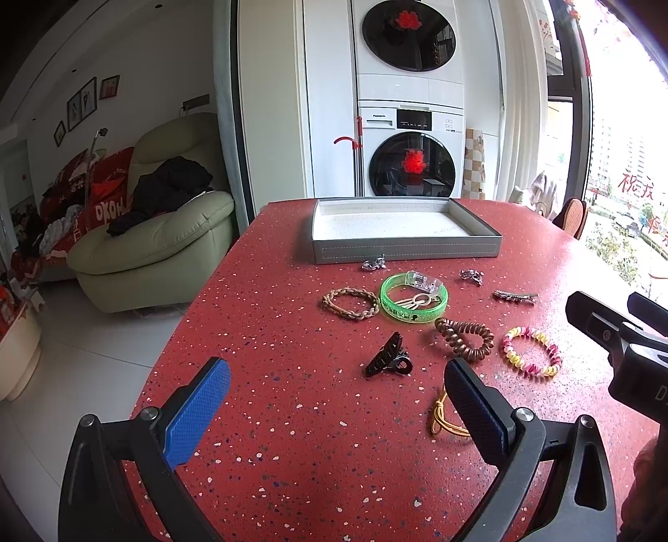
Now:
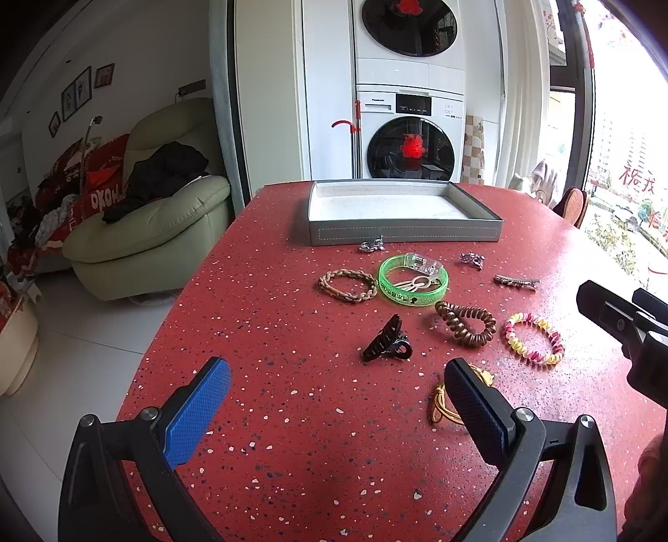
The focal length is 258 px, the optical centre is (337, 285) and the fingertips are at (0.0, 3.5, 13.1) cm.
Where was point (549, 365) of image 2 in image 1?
[547, 377]
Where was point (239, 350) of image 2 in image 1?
[246, 366]
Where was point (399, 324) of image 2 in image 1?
[400, 341]
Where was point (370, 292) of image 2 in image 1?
[372, 310]
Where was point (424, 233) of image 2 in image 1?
[425, 251]
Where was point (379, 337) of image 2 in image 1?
[381, 353]
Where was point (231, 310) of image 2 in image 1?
[238, 327]
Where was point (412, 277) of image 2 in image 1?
[413, 294]
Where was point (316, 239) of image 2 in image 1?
[320, 258]
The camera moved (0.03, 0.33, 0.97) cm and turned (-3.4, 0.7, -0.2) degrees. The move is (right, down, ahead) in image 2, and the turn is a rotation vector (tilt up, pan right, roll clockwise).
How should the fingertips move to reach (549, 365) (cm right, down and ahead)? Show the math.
Match in image 1: (547, 377)
Lens distortion: significant, but it mostly cancels in the depth
With the camera's turn undone = (547, 377) rotated by (3.4, -0.7, 0.2) degrees = (538, 360)
Parallax in x = 538 − 549 = -11 px
Pixels from centre = 538 − 337 = 201 px
Depth = (focal length × move right − pixels from centre × move ahead) ÷ parallax = (258 × 0.03 − 201 × 0.97) ÷ (-11) = (7.74 − 194.97) ÷ (-11) = -187.23 ÷ (-11) = 17.0 cm
Right of the camera ≈ 19.7 cm
Down from the camera ≈ 7.5 cm
From the fingertips = (right, down, depth) − fingertips = (19.7, 7.5, 17.0) − (0.0, 3.5, 13.1) = (19.7, 4.0, 3.9) cm
Between the fingers? no
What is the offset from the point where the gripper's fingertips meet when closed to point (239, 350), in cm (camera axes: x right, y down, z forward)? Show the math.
Match in image 1: (246, 366)
Lens distortion: small
With the camera's turn undone = (246, 366) rotated by (3.4, -0.7, 0.2) degrees = (244, 349)
Parallax in x = 244 − 239 = 5 px, too small to triangulate
Depth ≈ 20.9 cm
Right of the camera ≈ -8.5 cm
Down from the camera ≈ 5.7 cm
From the fingertips = (right, down, depth) − fingertips = (-8.5, 5.7, 20.9) − (0.0, 3.5, 13.1) = (-8.5, 2.2, 7.8) cm
Between the fingers? no
